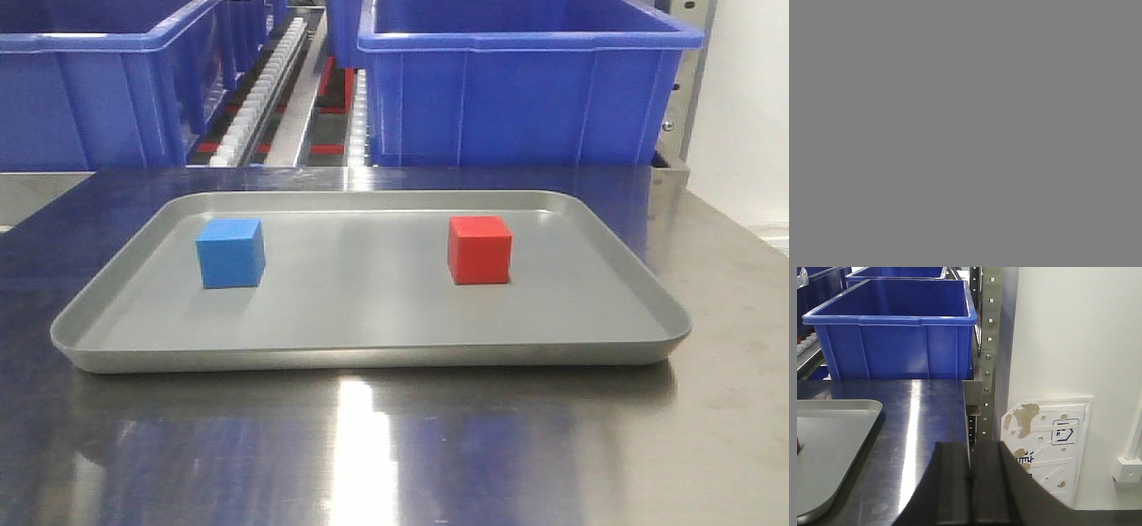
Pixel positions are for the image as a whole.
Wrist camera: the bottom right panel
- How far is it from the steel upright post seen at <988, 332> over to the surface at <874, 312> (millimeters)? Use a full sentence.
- The surface at <874, 312> lies at a distance from the steel upright post seen at <988, 332> of about 450 millimeters.
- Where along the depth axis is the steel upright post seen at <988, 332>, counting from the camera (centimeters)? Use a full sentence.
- The depth of the steel upright post seen at <988, 332> is 69.6 centimeters.
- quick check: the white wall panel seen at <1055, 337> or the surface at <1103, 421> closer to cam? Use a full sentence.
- The nearer to the camera, of the white wall panel seen at <1055, 337> and the surface at <1103, 421>, is the white wall panel seen at <1055, 337>.
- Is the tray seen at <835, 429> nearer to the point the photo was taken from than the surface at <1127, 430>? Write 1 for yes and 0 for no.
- 1
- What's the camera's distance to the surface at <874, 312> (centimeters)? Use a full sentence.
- From where the picture was taken, the surface at <874, 312> is about 92.0 centimeters away.
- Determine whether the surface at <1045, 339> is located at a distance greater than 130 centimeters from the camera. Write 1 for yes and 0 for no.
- 0
